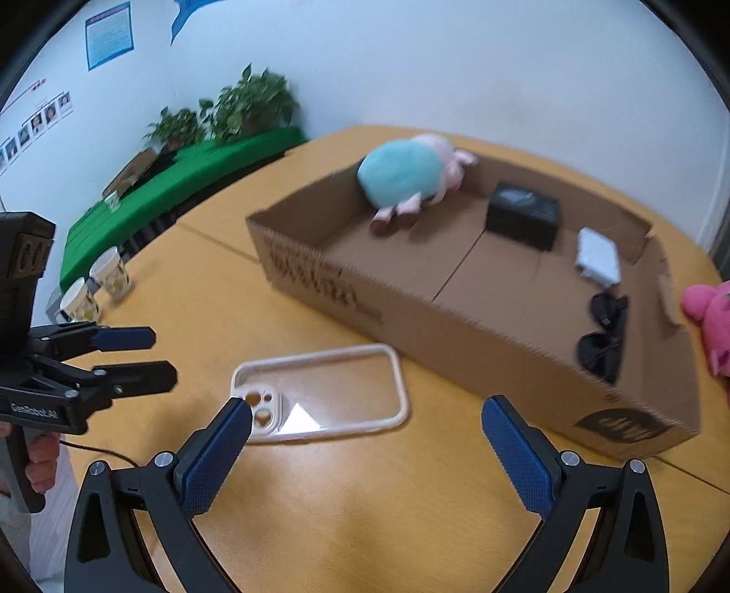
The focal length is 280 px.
Question: How far is the surface at x=171, y=409 from me, looking through this camera?
(A) 5.5 inches
(B) 2.1 inches
(C) 8.8 inches
(D) 3.4 inches
Answer: C

Question: How much is the distance from the surface at x=445, y=216 to the surface at x=229, y=233?
(A) 13.7 inches
(B) 28.3 inches
Answer: A

Question: The surface at x=237, y=249 from the surface at x=186, y=116, distance?
(A) 34.4 inches
(B) 74.1 inches
Answer: B

Question: Is the surface at x=229, y=233 less than 30 inches out from the lens?
(A) No
(B) Yes
Answer: B

Question: Identify whichever of the surface at x=136, y=309 and the surface at x=463, y=481 lies farther from the camera.
(A) the surface at x=136, y=309
(B) the surface at x=463, y=481
Answer: A

